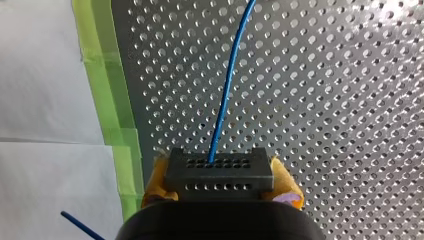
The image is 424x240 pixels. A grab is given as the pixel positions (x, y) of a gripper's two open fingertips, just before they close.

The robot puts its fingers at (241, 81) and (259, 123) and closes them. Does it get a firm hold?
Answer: No

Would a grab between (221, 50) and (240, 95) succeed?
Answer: Yes

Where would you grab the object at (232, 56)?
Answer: [[216, 66], [245, 69]]

